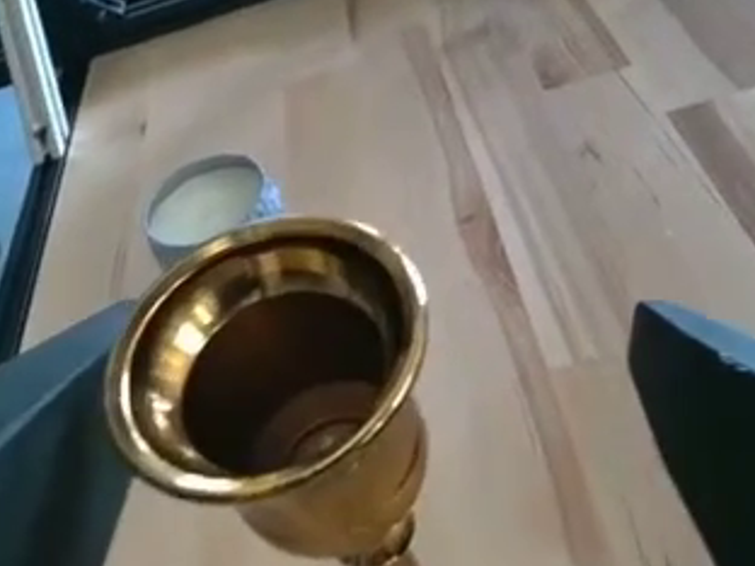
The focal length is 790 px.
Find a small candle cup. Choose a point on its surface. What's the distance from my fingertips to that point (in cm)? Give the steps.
Where the fingertips would meet: at (410, 328), depth ≈ 10.9 cm
Small candle cup: at (218, 194), depth ≈ 36.0 cm
Forward = object depth − fingertip depth = 36.0 − 10.9 = 25.1 cm
Right of the fingertips ≈ -6.3 cm
Down from the fingertips ≈ -1.8 cm
Straight-line distance = √(forward² + right² + down²) = √(25.1² + (-6.3)² + (-1.8)²) = 25.9 cm
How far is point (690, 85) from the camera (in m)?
0.364
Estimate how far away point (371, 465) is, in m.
0.072
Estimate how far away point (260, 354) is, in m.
0.089
